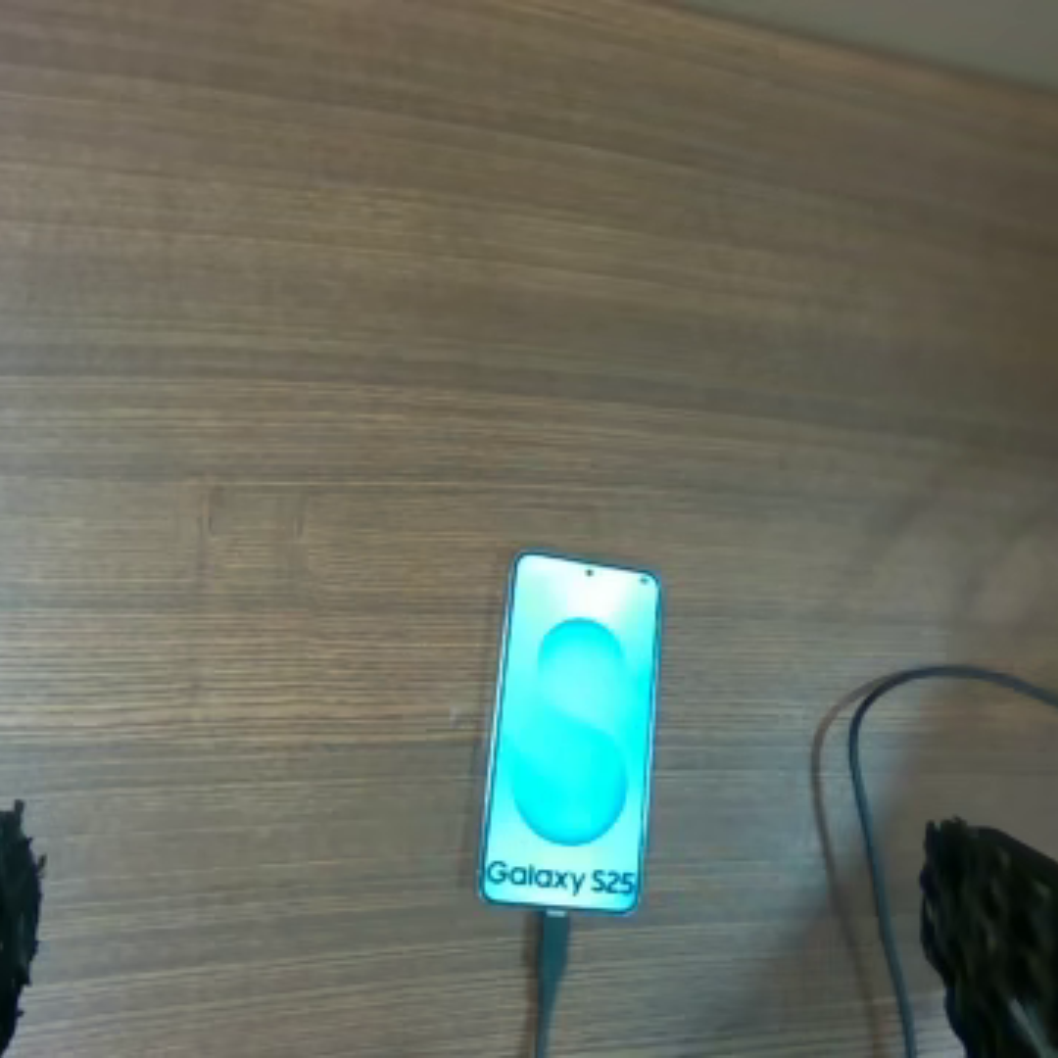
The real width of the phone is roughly seven centimetres.
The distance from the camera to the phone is forty-one centimetres.
